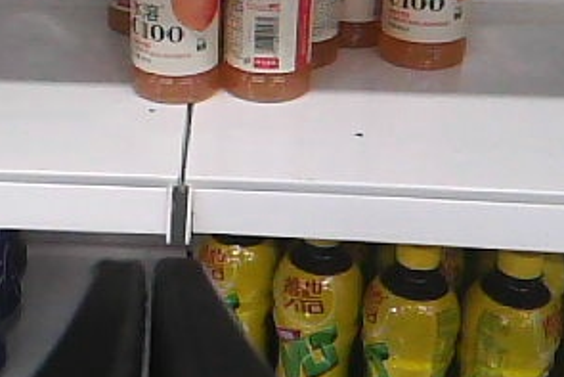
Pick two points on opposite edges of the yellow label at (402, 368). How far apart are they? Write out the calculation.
True size ~ 5.3 cm
Edge pixels: (366, 364), (442, 374)
Size in the image = sqrt((442 - 366)**2 + (374 - 364)**2) = 77 px
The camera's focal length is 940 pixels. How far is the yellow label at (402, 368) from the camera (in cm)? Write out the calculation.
Depth = focal length * true size / size in the image = 940 * 5.3 / 77 = 64.7 cm
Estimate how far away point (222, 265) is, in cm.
73.2
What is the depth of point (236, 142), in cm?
61.1
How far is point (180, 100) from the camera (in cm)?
66.2
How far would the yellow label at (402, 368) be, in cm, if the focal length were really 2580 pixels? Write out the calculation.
Depth = focal length * true size / size in the image = 2580 * 5.3 / 77 = 177.6 cm
